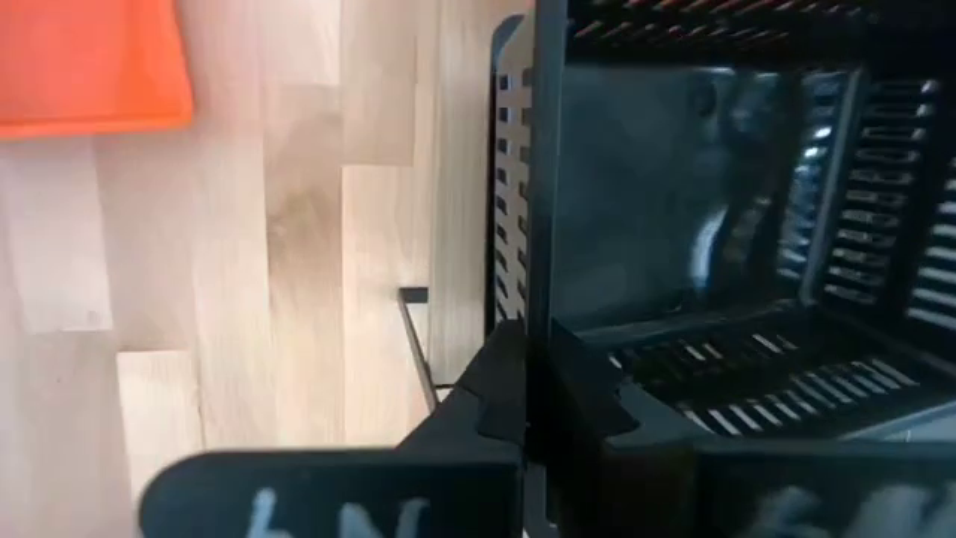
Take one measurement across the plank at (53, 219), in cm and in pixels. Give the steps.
Real span: about 11.2 cm
Edge pixels: (43, 140), (67, 329)
Span in pixels = sqrt((67 - 43)^2 + (329 - 140)^2) = 191 px
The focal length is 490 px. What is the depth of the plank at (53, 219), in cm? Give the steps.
Depth = focal length * real span / span in pixels = 490 * 11.2 / 191 = 28.7 cm
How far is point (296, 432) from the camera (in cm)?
34.1
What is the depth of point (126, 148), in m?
0.280
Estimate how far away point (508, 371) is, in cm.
8.0
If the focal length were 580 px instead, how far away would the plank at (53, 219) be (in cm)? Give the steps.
Depth = focal length * real span / span in pixels = 580 * 11.2 / 191 = 34.0 cm
